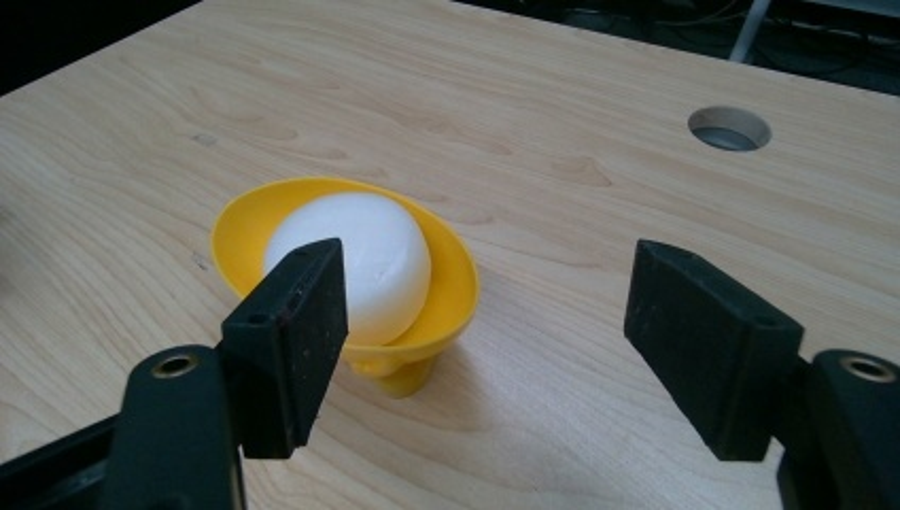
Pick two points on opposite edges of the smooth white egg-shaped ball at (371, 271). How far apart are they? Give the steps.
Actual span ~ 6.6 cm
Endpoints: (298, 209), (418, 311)
Apparent span = sqrt((418 - 298)**2 + (311 - 209)**2) = 157 px
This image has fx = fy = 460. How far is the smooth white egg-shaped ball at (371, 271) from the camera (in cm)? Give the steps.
Depth = focal length * actual span / apparent span = 460 * 6.6 / 157 = 19.3 cm
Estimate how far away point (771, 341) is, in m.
0.069
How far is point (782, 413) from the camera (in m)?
0.072
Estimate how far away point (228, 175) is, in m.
0.316
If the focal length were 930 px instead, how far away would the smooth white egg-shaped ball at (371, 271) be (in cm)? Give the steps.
Depth = focal length * actual span / apparent span = 930 * 6.6 / 157 = 39.1 cm
